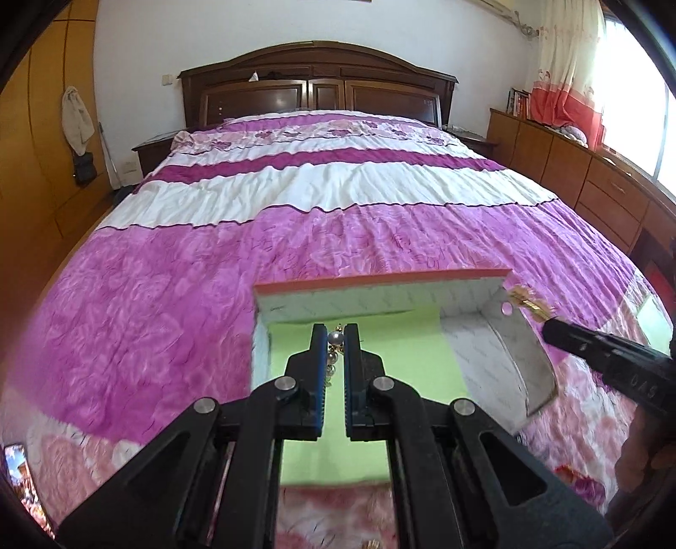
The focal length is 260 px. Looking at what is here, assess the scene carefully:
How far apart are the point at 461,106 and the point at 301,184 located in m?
1.989

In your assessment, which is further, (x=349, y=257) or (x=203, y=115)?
(x=203, y=115)

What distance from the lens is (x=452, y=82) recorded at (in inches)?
59.50

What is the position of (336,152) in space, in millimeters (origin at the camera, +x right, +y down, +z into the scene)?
(9, -398, 818)

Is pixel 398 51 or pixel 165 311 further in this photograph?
pixel 398 51

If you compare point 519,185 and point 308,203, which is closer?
point 308,203

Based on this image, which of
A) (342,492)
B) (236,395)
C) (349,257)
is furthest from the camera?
(349,257)

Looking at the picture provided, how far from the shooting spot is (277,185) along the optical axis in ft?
1.867

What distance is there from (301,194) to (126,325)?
0.411m

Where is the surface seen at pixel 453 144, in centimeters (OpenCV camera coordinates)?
(63.9, -66.6, 116.1)

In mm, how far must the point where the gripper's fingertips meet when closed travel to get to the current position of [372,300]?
127

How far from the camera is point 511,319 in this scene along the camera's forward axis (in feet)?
0.813

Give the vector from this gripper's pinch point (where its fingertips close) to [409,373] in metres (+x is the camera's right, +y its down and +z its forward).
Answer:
(0.077, 0.071, 0.109)

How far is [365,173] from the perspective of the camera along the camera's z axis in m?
0.658

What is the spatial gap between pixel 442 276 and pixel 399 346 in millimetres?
88

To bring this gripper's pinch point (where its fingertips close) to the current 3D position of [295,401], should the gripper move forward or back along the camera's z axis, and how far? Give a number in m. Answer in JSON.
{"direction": "back", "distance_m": 0.058}

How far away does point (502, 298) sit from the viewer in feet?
0.854

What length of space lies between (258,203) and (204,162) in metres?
0.487

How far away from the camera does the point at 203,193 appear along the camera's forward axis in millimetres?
566

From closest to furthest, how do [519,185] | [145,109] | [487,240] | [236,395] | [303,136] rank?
[236,395], [487,240], [519,185], [303,136], [145,109]

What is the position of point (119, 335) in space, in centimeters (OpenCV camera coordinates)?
(-26.6, 8.2, 23.2)

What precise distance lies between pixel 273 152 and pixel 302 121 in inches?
20.96

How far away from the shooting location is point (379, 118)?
133.2 centimetres

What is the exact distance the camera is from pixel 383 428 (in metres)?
0.064

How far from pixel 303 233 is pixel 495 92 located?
2440 millimetres

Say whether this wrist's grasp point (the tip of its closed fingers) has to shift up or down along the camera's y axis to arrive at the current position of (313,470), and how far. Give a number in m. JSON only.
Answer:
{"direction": "down", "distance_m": 0.131}

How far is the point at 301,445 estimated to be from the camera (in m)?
0.184
